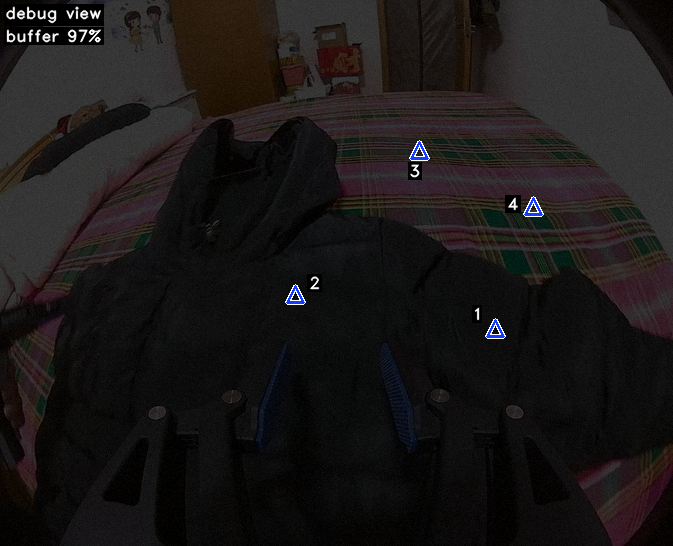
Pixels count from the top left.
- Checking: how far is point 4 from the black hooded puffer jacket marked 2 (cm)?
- 35.4 centimeters.
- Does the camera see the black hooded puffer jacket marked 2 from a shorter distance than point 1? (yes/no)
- No.
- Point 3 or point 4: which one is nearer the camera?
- Point 4.
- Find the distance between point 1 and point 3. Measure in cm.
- 39.3 centimeters.
